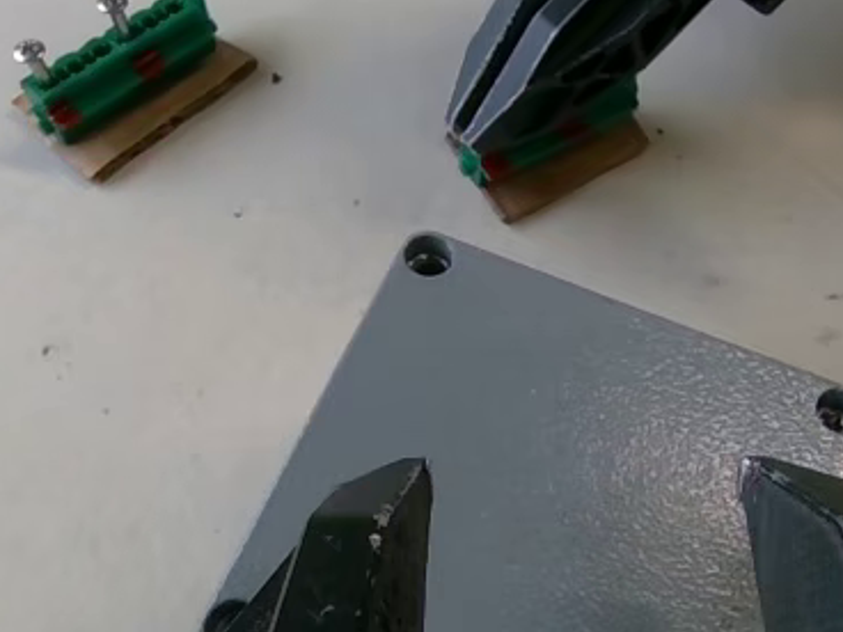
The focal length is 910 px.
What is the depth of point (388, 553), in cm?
7.5
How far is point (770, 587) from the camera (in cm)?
9.2
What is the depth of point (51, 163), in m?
0.207
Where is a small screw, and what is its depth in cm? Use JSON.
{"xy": [28, 51], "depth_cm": 19.0}
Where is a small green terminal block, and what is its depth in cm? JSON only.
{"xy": [156, 44], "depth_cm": 20.7}
